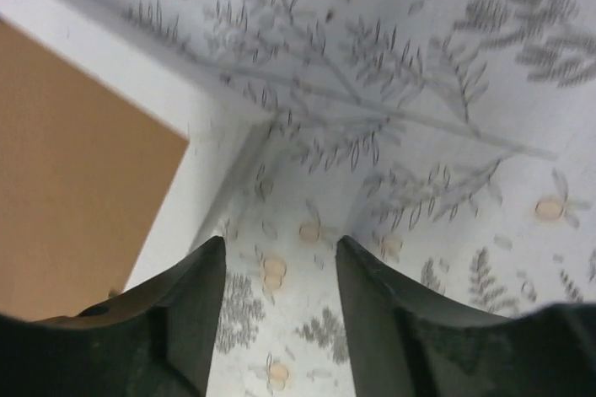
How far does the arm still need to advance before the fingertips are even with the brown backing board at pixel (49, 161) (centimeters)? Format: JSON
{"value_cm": 3.2}
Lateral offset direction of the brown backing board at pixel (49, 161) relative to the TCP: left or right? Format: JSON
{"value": "left"}
